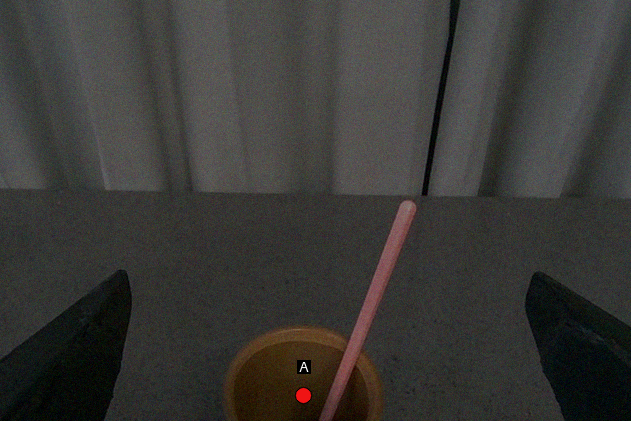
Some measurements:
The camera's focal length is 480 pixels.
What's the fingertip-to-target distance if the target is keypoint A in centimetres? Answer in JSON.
{"answer_cm": 23.0}

